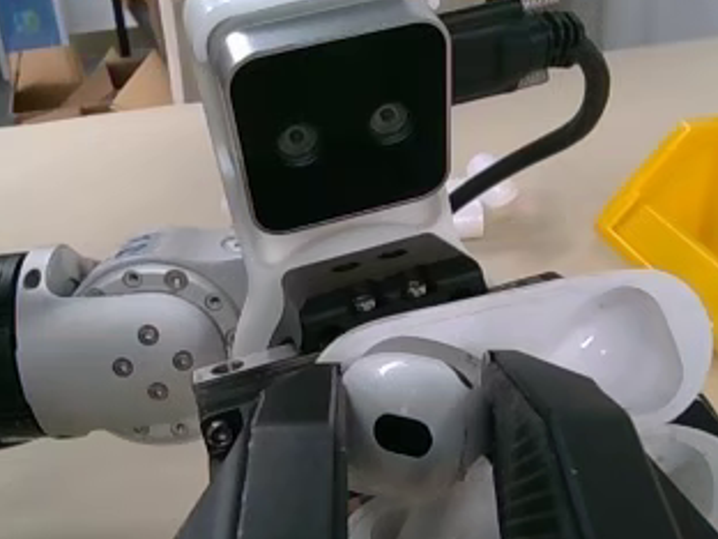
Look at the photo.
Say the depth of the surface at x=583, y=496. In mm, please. Roughly 69 mm.
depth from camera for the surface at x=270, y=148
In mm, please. Roughly 164 mm.
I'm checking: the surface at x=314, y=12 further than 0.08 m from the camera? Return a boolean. True
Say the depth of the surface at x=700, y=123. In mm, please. Roughly 441 mm.
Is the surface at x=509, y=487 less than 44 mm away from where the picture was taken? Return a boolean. False
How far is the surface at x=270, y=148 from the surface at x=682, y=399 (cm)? Roughly 8.3 cm.
